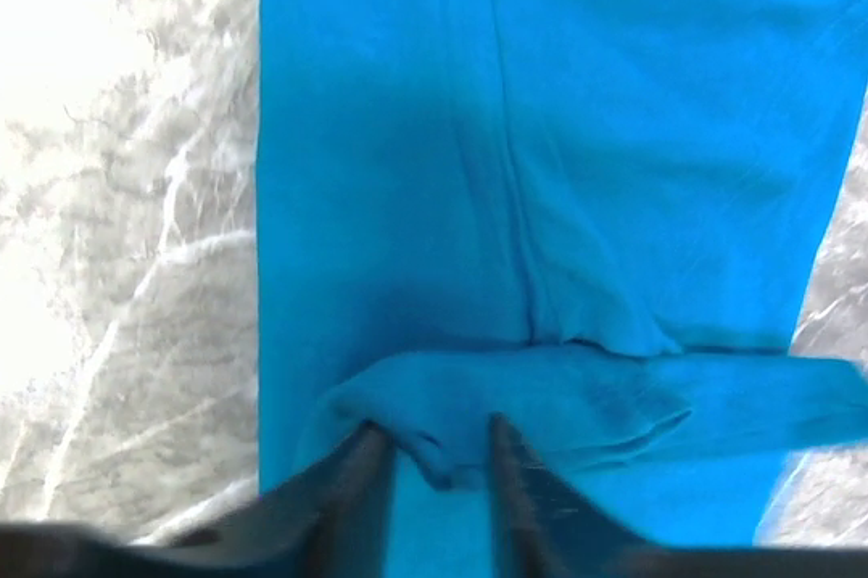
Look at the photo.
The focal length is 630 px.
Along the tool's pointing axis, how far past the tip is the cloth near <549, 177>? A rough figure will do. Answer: 0.08 meters forward.
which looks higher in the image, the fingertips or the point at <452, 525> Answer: In the image, the fingertips appear higher than the point at <452, 525>.
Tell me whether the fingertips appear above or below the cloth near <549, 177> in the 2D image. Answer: The fingertips appear below the cloth near <549, 177> in the 2D image.
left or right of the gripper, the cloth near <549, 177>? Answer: Right, as far as I can tell.
